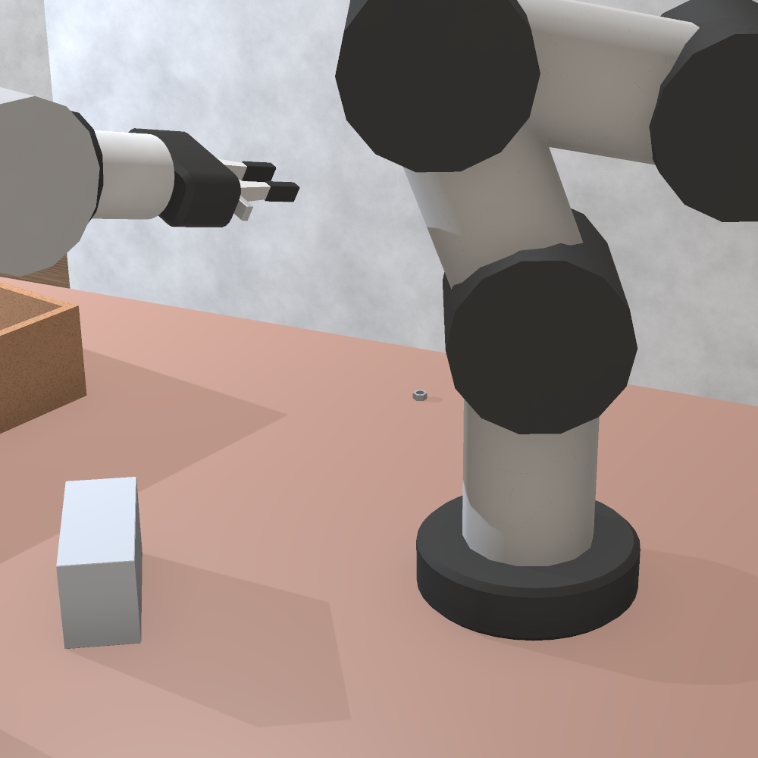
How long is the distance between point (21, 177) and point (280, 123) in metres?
0.797

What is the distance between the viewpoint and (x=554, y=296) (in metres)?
0.861

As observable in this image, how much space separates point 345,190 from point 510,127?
904 millimetres

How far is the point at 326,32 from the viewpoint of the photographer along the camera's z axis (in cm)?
166.2

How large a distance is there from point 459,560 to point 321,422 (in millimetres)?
287

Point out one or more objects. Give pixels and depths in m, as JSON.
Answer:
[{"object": "block", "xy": [100, 563], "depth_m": 0.914}]

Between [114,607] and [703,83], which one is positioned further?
[114,607]

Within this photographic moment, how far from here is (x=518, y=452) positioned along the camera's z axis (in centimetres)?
91.7

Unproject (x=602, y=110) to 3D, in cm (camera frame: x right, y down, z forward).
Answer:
(11.7, -14.1, 85.3)

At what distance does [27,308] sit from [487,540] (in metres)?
0.482

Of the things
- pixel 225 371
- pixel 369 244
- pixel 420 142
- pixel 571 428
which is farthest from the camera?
pixel 369 244

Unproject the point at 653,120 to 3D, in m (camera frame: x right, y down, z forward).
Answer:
(0.144, -0.136, 0.853)

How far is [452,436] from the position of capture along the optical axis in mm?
1190

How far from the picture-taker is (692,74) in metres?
0.840

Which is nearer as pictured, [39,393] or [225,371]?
[39,393]

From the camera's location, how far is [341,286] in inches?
69.57

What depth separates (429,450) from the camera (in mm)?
1168

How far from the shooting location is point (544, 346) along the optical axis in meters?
0.872
